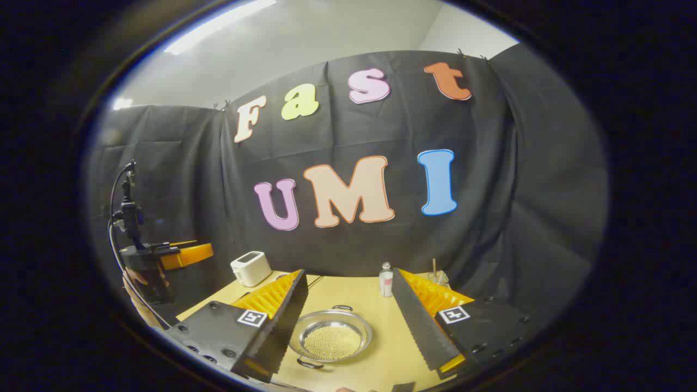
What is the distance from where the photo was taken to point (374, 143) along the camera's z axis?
2.299ft

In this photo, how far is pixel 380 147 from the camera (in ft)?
2.29

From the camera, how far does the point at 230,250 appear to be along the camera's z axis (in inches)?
37.89

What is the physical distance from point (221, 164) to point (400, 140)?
112.0 cm

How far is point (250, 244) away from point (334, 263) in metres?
0.58

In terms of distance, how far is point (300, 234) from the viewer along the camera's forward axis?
0.87 m

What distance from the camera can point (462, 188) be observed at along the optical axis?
2.097ft

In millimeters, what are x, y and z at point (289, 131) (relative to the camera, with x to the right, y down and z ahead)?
(-301, -398, 787)

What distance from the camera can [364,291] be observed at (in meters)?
0.70

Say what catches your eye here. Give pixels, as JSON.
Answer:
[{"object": "pot", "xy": [330, 336]}]

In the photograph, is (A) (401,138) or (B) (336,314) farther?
(A) (401,138)

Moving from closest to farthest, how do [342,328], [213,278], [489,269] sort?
[342,328] < [489,269] < [213,278]

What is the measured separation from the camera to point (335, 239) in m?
0.83

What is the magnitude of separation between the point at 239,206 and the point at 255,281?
0.54m

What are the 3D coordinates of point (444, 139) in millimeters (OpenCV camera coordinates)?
(402, -293, 621)

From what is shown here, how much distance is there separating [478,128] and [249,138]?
3.984 ft

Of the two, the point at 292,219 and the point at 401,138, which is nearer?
the point at 401,138

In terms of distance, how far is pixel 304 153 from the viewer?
2.585 feet
